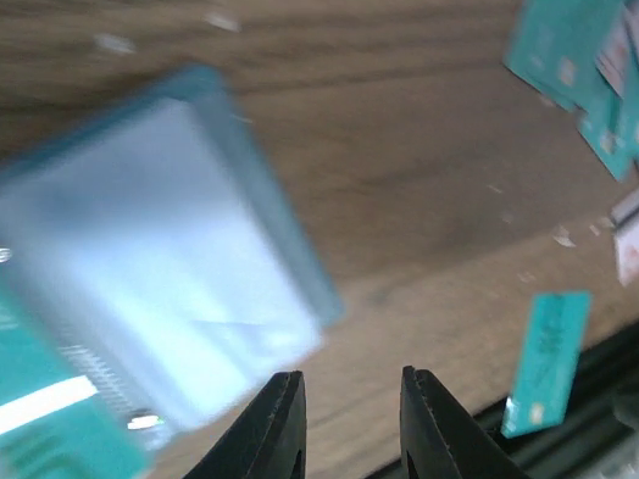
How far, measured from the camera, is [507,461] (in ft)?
0.19

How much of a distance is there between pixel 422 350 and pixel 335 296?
61mm

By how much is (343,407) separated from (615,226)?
19.6 centimetres

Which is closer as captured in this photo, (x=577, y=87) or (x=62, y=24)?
(x=62, y=24)

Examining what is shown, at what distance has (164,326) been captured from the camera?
151 millimetres

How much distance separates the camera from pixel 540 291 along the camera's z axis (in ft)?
0.84

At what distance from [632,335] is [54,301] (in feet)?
1.12

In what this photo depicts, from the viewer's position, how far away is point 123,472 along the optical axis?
155 mm

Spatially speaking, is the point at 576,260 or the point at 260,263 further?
the point at 576,260

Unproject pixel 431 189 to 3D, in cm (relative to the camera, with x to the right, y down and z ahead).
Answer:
(4.8, -2.2, 20.3)

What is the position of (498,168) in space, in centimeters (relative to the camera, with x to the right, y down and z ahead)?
(8.4, -3.3, 21.8)

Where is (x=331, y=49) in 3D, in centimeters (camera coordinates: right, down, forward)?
(0.4, -6.7, 16.7)

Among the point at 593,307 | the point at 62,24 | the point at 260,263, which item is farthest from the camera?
the point at 593,307

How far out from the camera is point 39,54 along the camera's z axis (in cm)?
13.0

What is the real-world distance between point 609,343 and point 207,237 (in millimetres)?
281

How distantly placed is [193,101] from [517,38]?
0.15 m

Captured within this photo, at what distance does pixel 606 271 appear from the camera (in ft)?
0.92

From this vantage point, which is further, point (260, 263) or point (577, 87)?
point (577, 87)

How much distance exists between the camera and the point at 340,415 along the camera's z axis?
0.21m

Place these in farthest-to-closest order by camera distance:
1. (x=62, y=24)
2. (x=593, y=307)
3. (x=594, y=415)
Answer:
(x=594, y=415)
(x=593, y=307)
(x=62, y=24)

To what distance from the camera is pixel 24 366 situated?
134 millimetres

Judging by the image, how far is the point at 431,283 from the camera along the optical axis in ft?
0.71

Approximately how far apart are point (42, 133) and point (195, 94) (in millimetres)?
43
